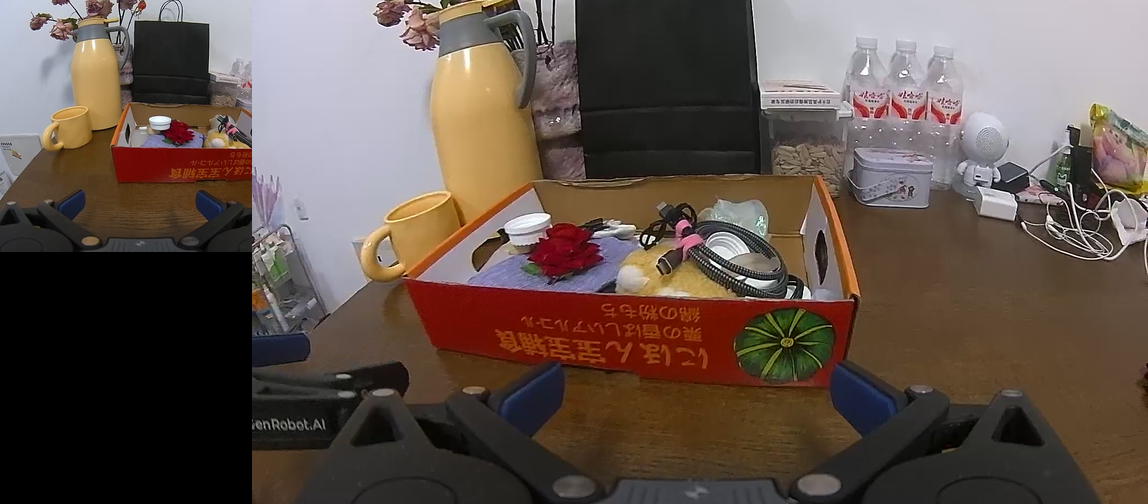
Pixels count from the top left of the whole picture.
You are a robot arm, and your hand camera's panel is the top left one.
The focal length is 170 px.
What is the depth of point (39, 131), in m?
0.814
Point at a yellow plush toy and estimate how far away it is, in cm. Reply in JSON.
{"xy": [218, 140], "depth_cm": 28.6}
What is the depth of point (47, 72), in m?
0.644
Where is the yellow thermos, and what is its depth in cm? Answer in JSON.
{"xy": [94, 82], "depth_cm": 39.8}
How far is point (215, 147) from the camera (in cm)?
28.9
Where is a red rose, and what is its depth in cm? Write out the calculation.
Position in the image: (178, 134)
Opposite edges: (169, 125), (187, 142)
Apparent size = √((187 - 169)² + (142 - 125)²) = 25 px
Actual size ≈ 4.6 cm
Distance from the camera = focal length × actual size / apparent size = 170 × 4.6 / 25 = 31.3 cm
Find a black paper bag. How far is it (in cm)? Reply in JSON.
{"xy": [171, 62], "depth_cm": 50.4}
